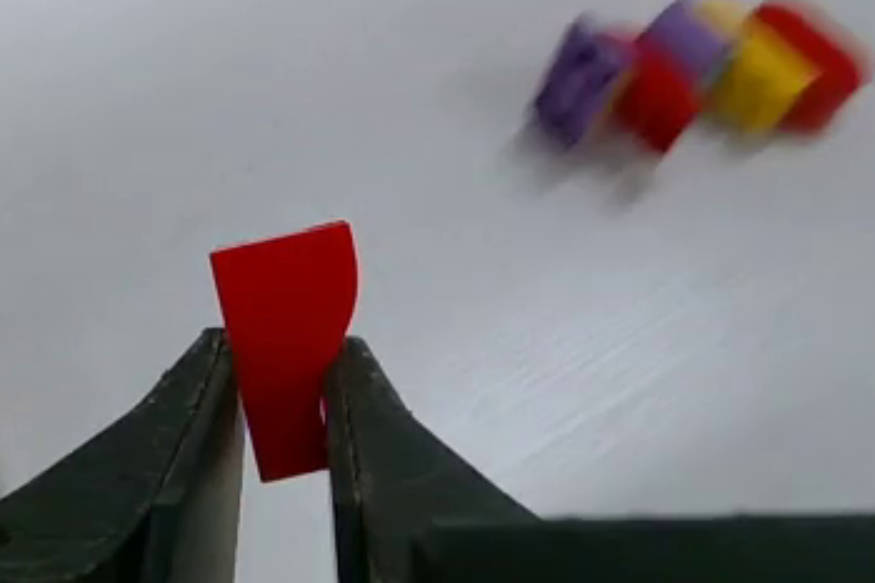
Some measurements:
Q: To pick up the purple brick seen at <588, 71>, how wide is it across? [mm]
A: Roughly 32 mm.
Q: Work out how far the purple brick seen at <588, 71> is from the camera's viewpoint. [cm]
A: Looks like 43.0 cm.
